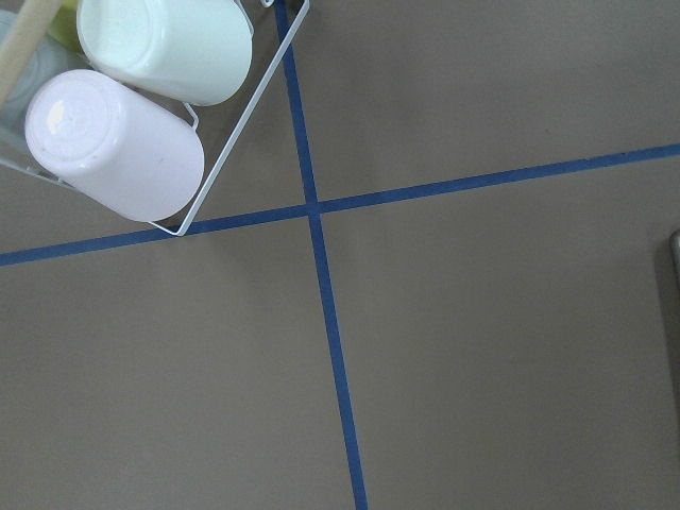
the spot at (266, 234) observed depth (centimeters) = 41
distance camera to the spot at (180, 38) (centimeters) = 26
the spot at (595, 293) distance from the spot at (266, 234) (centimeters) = 28
